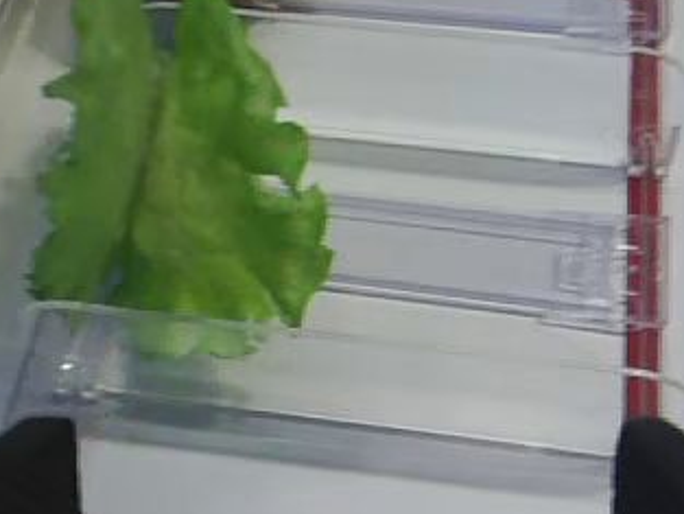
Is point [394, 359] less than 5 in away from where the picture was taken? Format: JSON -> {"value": false}
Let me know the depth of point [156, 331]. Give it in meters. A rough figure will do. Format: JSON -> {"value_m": 0.29}
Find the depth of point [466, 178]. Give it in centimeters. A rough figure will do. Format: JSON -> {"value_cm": 36}
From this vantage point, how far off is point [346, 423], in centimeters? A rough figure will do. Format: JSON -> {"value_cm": 31}
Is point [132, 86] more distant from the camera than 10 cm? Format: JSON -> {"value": true}
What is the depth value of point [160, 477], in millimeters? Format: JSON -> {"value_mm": 307}
